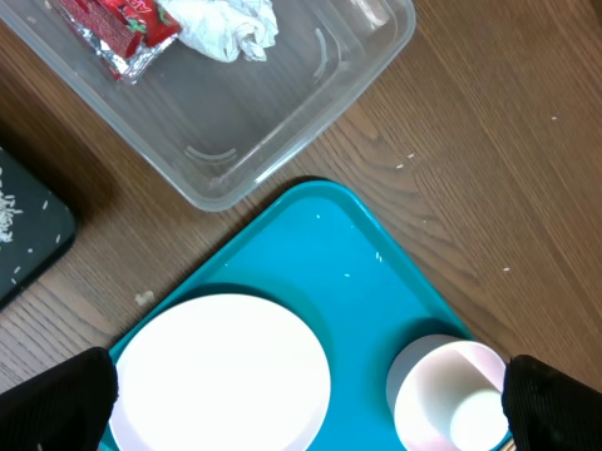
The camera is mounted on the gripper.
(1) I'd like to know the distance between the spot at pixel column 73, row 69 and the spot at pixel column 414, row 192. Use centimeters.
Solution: 30.1 centimeters
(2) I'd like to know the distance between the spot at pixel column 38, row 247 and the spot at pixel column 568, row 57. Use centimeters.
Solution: 51.2 centimeters
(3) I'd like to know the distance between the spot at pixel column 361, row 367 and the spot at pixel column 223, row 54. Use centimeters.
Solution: 30.2 centimeters
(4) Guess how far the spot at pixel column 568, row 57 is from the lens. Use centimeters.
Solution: I'd estimate 39.8 centimeters.
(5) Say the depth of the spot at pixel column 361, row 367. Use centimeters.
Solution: Approximately 39.4 centimeters.
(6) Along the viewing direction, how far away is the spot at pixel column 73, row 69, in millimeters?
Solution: That's 309 millimeters.
